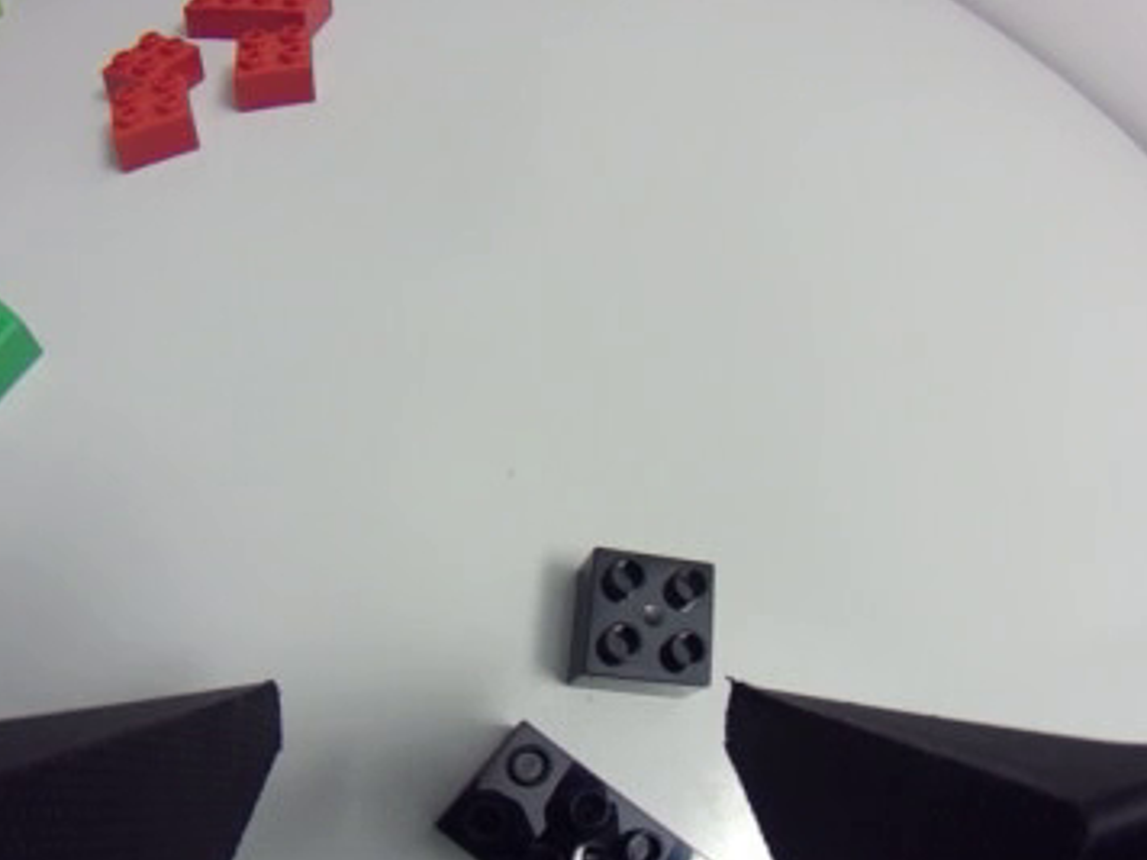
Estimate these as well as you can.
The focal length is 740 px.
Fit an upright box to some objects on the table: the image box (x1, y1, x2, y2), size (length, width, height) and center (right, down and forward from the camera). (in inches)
1. black toy brick: [567, 548, 715, 686]; [1.3, 1.2, 0.9]; [0.6, 1.9, 6.9] in

